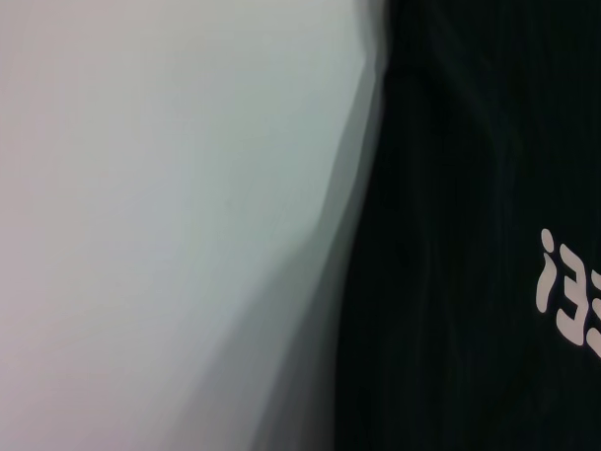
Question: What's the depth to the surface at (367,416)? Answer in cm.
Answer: Depth: 20.1 cm.

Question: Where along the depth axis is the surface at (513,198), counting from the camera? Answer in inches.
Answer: The surface at (513,198) sits about 12.3 in away.

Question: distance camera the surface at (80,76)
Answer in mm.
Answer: Approximately 158 mm.

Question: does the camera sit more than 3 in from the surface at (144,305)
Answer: Yes.

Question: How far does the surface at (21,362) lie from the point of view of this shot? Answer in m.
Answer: It's about 0.135 m away.

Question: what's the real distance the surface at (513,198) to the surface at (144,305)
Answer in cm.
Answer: Straight line: 21.9 cm.

